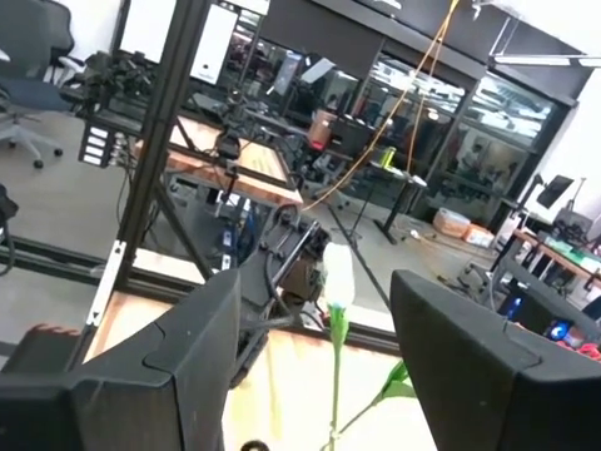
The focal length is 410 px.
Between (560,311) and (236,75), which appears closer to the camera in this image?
(560,311)

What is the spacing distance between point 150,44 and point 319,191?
7.689 feet

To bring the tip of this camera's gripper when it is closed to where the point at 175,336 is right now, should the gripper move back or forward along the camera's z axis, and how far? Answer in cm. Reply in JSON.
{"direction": "back", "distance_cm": 4.1}

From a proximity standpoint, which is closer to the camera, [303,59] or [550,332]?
[550,332]

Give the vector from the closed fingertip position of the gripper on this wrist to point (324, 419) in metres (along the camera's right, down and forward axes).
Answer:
(0.034, 0.309, 0.580)

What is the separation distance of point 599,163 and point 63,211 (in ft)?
17.046

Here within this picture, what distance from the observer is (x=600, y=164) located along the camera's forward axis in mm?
4467

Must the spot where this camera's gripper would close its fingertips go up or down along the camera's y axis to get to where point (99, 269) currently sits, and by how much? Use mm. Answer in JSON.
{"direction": "down", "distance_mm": 69}

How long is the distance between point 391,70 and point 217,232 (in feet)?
11.050

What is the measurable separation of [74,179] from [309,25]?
3.146m

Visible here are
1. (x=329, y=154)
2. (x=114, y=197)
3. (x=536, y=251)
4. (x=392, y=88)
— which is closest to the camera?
(x=114, y=197)

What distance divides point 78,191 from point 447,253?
4269 mm

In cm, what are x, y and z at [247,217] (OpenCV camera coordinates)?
(-36.3, -5.6, 275.5)

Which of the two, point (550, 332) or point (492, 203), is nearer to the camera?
point (550, 332)

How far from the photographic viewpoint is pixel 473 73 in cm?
493.1

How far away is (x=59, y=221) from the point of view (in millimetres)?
2483

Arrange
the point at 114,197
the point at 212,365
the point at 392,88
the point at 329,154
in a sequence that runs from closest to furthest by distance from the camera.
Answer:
the point at 212,365, the point at 114,197, the point at 329,154, the point at 392,88

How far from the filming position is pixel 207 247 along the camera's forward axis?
7.883 ft

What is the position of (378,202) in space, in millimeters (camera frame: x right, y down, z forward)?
(996, -299, 5256)

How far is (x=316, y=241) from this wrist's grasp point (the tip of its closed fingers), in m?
0.433

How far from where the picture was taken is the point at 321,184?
4.781 m

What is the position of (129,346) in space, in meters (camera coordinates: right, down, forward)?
(-0.028, 0.020, 0.065)

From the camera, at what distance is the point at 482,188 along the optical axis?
209.48 inches

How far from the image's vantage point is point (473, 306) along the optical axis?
3.31 inches

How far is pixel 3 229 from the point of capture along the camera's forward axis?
2.404 ft

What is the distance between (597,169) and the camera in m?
4.398

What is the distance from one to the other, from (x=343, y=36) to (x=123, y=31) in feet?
7.964
